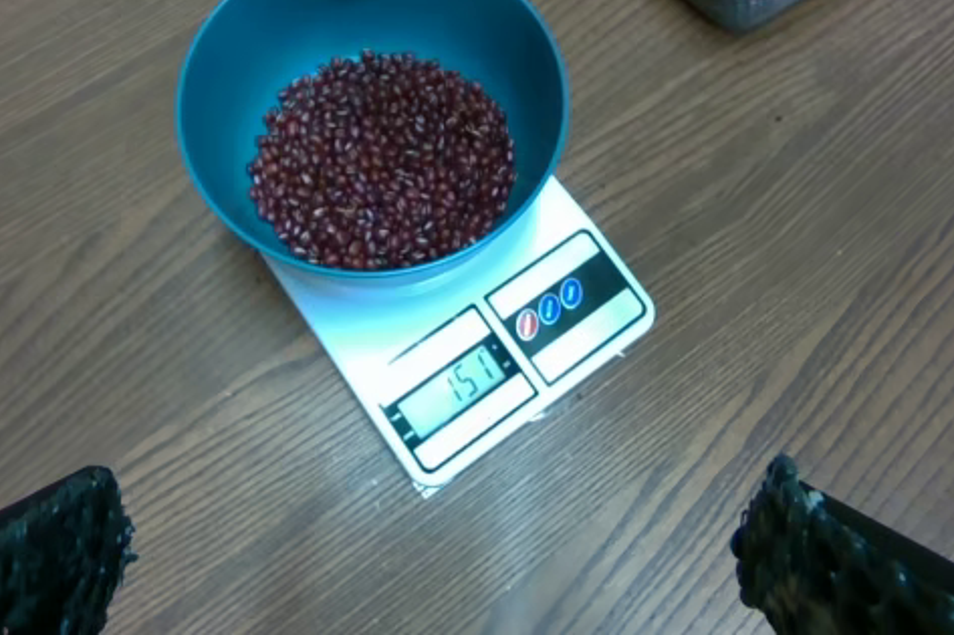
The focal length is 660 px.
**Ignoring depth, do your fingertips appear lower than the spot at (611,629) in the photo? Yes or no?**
no

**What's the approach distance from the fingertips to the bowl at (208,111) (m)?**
approximately 0.224 meters

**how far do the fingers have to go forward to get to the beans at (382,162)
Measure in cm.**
approximately 24.1 centimeters

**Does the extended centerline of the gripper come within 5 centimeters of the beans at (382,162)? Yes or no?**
yes

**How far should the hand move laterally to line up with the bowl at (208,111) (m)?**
0.106 meters left

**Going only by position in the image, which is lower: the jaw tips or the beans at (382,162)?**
the jaw tips

